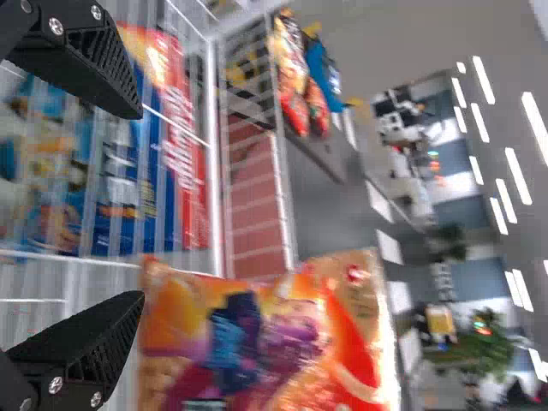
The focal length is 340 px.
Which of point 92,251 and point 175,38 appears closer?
point 92,251

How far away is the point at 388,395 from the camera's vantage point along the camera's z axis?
0.237 m

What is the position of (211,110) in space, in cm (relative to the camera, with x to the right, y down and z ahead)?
(-8.7, -12.3, 44.2)

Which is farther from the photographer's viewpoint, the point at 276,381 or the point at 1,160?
the point at 1,160

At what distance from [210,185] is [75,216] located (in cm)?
14.5

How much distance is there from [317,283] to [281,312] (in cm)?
3.7

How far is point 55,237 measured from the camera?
33.7 centimetres

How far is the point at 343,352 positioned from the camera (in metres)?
0.239

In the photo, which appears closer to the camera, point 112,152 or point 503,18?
point 112,152

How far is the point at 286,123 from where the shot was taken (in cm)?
118.2

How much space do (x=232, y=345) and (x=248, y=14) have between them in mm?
412

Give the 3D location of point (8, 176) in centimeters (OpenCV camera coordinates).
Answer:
(-28.3, -2.8, 35.1)

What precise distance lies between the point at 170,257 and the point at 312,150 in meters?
1.054

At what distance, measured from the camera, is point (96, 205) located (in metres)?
0.339

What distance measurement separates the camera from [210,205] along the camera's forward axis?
40.1cm

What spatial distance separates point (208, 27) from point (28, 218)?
1.083 ft

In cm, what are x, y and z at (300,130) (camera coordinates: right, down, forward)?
(8.3, -26.4, 122.2)

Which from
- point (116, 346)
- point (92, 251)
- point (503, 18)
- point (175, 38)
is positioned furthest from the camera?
point (503, 18)

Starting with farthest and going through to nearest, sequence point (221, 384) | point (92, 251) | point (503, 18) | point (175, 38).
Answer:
point (503, 18) → point (175, 38) → point (92, 251) → point (221, 384)

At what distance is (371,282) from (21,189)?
35.7 centimetres

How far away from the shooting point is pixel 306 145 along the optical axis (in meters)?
1.300

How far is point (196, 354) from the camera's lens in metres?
0.232

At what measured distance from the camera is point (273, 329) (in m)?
0.233
